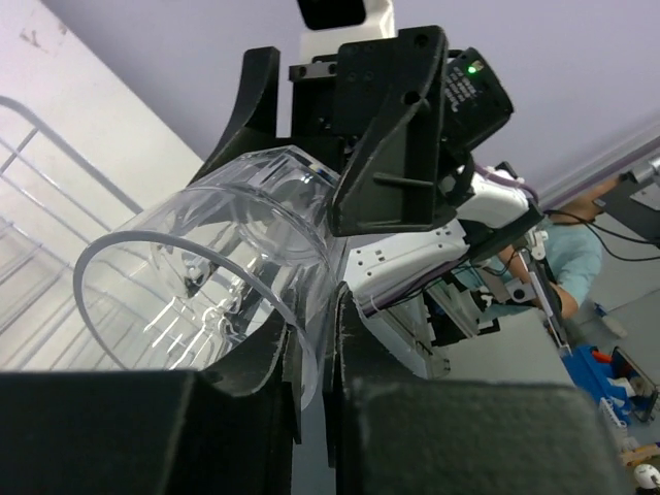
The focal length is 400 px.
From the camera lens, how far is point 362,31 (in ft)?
0.77

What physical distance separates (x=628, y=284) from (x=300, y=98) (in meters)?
3.85

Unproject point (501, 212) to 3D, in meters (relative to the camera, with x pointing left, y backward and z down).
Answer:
(-0.203, -0.493, -0.047)

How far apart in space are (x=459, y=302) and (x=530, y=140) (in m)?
0.99

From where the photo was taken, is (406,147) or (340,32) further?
(340,32)

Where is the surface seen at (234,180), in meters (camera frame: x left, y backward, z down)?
(0.036, -0.141, -0.024)

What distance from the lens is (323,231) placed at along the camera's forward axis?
0.15m

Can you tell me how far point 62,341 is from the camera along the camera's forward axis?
0.37 metres

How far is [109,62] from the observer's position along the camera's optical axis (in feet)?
2.27

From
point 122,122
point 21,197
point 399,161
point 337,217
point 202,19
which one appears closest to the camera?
point 337,217

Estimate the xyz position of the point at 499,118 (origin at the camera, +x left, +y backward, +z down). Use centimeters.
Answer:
(-11.1, -27.3, -9.1)

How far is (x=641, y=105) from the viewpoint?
0.69 meters

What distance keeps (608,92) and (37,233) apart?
860 millimetres

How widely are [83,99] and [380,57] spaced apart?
53.4 cm

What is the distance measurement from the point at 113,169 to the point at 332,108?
0.42 m

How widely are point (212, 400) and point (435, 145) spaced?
18.7 cm

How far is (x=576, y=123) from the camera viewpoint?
2.334ft

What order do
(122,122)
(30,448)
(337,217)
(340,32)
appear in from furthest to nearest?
(122,122) > (340,32) > (337,217) > (30,448)

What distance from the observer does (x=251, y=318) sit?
164 millimetres

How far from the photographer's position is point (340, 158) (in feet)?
0.74

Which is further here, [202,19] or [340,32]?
[202,19]

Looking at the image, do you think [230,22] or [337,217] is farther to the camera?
[230,22]

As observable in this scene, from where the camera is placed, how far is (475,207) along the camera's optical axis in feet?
1.48
